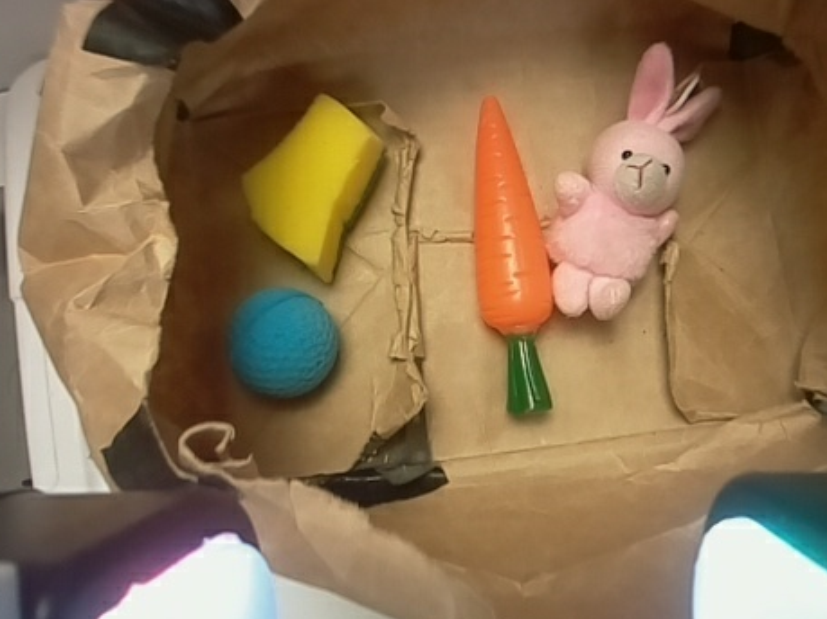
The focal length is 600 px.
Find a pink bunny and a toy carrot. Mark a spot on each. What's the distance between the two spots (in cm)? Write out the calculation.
Pink bunny: pixel (624, 200), depth ≈ 21.6 cm
Toy carrot: pixel (510, 234), depth ≈ 22.9 cm
Gap in the image plane ≈ 4.2 cm
Depth gap = 22.9 − 21.6 = 1.3 cm
Straight-line distance = √(gap in the image plane² + depth gap²) = √(4.2² + 1.3²) = 4.4 cm
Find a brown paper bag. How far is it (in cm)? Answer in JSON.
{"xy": [78, 153], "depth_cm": 14.1}
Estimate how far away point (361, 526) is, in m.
0.123
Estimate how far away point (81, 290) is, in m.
0.144
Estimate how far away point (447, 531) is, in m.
0.226
